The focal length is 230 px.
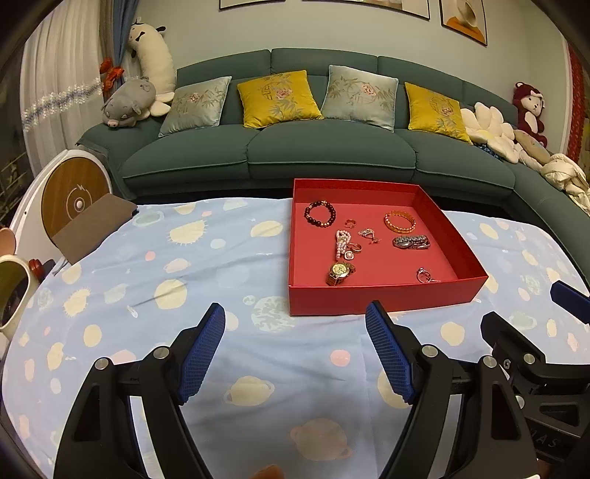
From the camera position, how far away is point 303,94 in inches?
41.24

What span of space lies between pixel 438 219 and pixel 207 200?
41.7cm

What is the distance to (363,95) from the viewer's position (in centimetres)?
99.4

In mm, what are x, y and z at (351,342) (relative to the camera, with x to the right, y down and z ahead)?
(55, 93, 208)

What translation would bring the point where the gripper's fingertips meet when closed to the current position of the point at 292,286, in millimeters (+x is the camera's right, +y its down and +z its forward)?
(-3, 0, 72)

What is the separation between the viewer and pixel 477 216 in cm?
38.7

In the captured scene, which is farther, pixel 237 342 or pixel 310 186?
pixel 310 186

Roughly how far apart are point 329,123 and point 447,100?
2.796 feet

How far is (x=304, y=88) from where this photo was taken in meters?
1.061

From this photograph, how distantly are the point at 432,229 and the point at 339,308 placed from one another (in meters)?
0.235

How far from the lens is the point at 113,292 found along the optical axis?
246 millimetres

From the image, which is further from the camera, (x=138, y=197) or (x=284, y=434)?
(x=138, y=197)

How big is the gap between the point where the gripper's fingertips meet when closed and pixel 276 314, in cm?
11.6

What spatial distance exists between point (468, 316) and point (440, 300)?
0.054 metres

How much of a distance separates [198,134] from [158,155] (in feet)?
0.742

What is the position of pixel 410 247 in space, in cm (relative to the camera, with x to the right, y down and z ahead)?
(17.1, -0.1, 31.2)

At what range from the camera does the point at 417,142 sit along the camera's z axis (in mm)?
873

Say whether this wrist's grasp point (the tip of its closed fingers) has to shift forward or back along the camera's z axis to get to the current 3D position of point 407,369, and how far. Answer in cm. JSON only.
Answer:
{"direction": "back", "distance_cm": 6.6}

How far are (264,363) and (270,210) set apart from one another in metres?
0.268

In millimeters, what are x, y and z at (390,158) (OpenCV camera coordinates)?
(378, -357, 813)

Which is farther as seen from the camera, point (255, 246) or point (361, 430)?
point (255, 246)

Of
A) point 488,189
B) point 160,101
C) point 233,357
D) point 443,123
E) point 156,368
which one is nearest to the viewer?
point 156,368

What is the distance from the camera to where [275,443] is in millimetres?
135

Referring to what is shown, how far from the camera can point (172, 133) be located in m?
1.068

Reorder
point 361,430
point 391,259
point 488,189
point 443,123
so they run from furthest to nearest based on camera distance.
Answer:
point 443,123 > point 488,189 > point 391,259 > point 361,430

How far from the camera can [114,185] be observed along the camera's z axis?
0.911 meters

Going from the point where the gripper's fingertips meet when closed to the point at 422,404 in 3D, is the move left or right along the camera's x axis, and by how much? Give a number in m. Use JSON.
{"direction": "right", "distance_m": 0.037}
